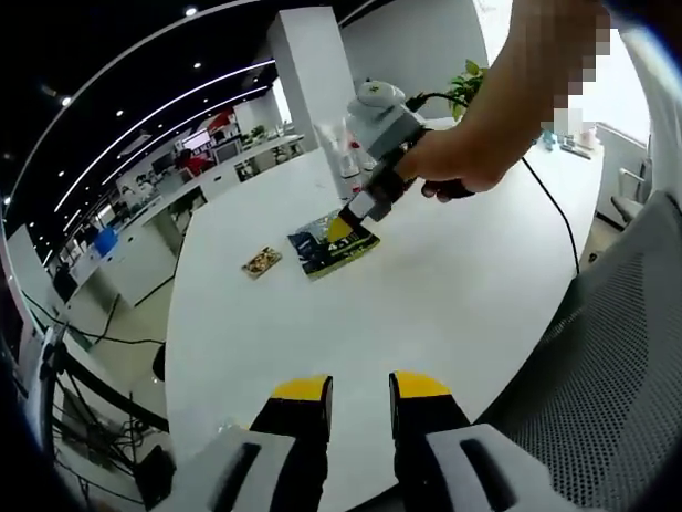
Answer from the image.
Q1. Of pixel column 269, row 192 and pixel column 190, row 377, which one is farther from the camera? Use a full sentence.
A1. Seen from the camera, of pixel column 190, row 377 and pixel column 269, row 192 the further one is pixel column 269, row 192.

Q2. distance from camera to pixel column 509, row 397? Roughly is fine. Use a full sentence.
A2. The estimated depth of pixel column 509, row 397 from the camera is 13 centimeters.

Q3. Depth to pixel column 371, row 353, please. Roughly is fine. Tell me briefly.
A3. Pixel column 371, row 353 sits 21 centimeters from the camera.

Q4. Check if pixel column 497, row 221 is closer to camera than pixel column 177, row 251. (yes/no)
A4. yes

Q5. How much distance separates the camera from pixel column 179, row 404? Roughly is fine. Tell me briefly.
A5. Pixel column 179, row 404 sits 20 centimeters from the camera.

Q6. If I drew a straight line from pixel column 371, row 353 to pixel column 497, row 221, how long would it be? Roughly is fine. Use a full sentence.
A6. A straight line from pixel column 371, row 353 to pixel column 497, row 221 would be 29 centimeters long.

